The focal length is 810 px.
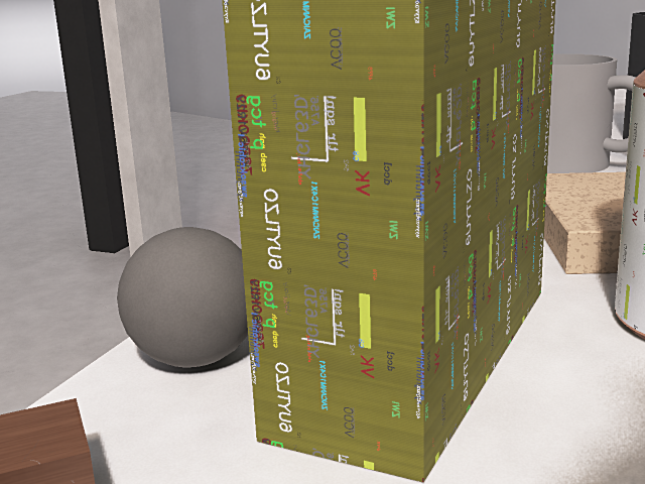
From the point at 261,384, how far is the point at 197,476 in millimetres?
35

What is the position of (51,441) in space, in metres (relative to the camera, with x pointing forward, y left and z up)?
(0.241, 0.079, -0.058)

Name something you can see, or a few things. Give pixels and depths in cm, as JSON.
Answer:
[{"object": "ball", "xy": [184, 297], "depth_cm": 30.5}]

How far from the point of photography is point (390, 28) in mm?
213

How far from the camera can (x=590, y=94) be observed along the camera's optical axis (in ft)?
1.923

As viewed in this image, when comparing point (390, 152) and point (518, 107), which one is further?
point (518, 107)

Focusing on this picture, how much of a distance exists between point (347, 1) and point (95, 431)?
17.6cm

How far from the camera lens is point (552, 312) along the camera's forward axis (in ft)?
1.219

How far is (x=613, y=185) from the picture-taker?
1.595 feet

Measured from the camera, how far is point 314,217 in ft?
0.791

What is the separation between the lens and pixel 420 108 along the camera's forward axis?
215 mm

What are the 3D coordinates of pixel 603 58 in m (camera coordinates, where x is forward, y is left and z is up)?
(0.624, -0.219, 0.143)

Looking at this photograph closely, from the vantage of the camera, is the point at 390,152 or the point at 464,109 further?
the point at 464,109

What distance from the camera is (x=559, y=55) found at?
64.6 centimetres

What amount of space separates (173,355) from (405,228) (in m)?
0.128

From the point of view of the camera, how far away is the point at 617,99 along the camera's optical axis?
0.914 m

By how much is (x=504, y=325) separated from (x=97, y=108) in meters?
2.269
